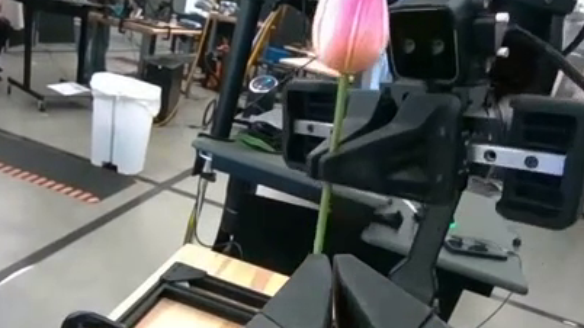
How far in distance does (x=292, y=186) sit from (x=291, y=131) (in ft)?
2.331

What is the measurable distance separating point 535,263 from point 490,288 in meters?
2.939

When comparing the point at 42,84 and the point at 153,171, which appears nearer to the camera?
the point at 153,171

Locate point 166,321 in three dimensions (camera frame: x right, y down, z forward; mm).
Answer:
(-186, 234, 684)

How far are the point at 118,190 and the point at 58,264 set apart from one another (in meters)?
0.898

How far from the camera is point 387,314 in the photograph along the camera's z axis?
2.87 inches

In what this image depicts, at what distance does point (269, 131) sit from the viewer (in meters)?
1.177

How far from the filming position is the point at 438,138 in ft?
0.779

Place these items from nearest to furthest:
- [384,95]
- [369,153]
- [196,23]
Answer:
1. [369,153]
2. [384,95]
3. [196,23]

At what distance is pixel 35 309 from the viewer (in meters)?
1.814

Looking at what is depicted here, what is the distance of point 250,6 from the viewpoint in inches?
40.97

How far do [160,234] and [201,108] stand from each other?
2894 millimetres

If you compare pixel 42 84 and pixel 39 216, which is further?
pixel 42 84

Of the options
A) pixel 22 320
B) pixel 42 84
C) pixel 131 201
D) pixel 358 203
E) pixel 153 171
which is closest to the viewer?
pixel 358 203

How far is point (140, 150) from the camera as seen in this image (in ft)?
10.620

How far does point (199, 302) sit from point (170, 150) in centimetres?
324.8

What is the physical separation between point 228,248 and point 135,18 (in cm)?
399.5

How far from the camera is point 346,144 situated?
220mm

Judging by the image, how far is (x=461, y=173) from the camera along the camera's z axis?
9.66 inches

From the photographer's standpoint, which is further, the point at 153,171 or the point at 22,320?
the point at 153,171

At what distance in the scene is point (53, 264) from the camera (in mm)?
2111

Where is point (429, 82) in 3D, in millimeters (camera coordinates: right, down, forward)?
(78, -47, 272)

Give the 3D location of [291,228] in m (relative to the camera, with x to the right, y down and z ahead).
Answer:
(-0.002, 0.206, 1.485)
